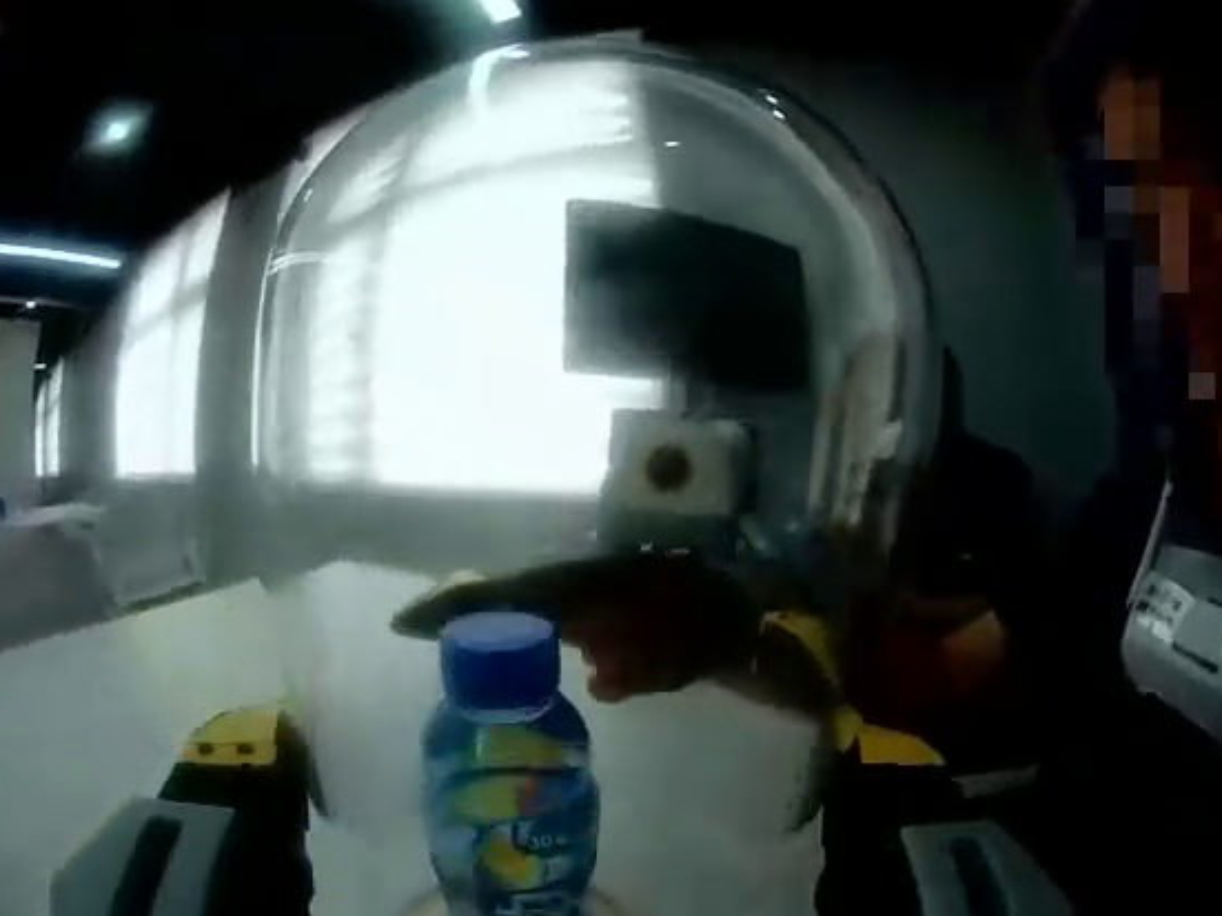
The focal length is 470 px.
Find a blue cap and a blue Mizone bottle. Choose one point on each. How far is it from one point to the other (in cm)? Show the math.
Blue cap: pixel (500, 655), depth ≈ 13.0 cm
Blue Mizone bottle: pixel (508, 786), depth ≈ 12.6 cm
Offset across the image ≈ 4.3 cm
Depth offset = 13.0 − 12.6 = 0.4 cm
Straight-line distance = √(offset across the image² + depth offset²) = √(4.3² + 0.4²) = 4.3 cm
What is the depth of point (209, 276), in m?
1.939
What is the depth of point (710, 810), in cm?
31.7
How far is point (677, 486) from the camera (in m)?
0.241
